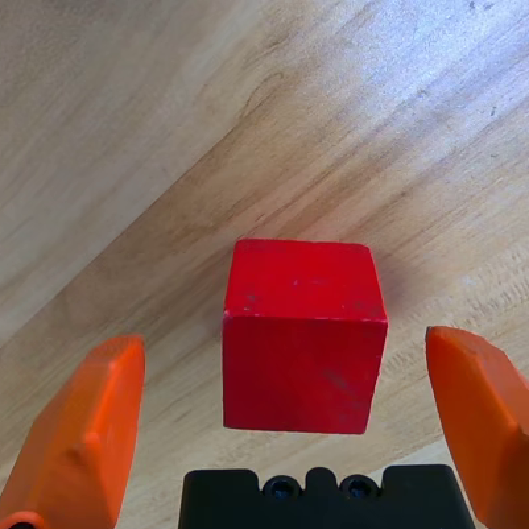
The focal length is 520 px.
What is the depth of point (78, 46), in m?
0.129
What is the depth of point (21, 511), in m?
0.084
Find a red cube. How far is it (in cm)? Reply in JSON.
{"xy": [305, 315], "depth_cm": 12.4}
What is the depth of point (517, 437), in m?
0.098
